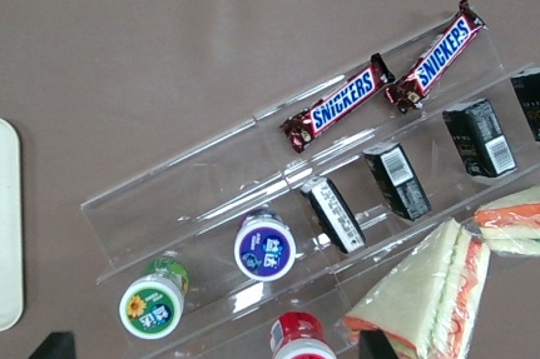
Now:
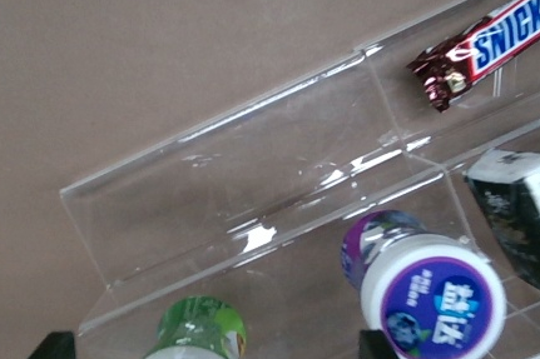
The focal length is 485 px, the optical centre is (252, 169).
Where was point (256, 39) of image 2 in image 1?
[195, 111]
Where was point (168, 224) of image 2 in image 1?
[146, 223]
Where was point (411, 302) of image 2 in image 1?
[252, 247]
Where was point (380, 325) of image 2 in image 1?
[238, 259]
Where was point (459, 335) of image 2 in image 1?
[275, 263]
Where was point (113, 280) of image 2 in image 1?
[113, 257]
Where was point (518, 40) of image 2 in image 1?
[337, 113]
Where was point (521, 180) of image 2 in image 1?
[310, 191]
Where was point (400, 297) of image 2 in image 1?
[247, 245]
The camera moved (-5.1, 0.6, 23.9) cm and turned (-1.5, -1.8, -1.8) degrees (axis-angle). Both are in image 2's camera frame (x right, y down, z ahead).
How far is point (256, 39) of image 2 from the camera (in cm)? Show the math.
In image 1: (195, 111)
Lens distortion: small
Without the rotation = (195, 111) rotated by (1.5, 1.8, 1.8) degrees = (212, 97)
Disparity in y = 97 - 39 = 58 px
Pixels from centre = 97 - 169 = -72 px
Depth = (focal length × move down - pixels from centre × move ahead) / disparity = (485 × 0.6 - (-72) × 23.9) / 58 = (291 - (-1720.8)) / 58 = 2011.8 / 58 = 34.7 cm
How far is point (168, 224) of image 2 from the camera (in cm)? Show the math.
In image 1: (146, 223)
Lens distortion: small
Without the rotation = (146, 223) rotated by (1.5, 1.8, 1.8) degrees = (161, 207)
Disparity in y = 207 - 224 = -17 px
Pixels from centre = 207 - 169 = 38 px
Depth = (focal length × move down - pixels from centre × move ahead) / disparity = (485 × 0.6 - 38 × 23.9) / (-17) = (291 - 908.2) / (-17) = -617.2 / (-17) = 36.3 cm
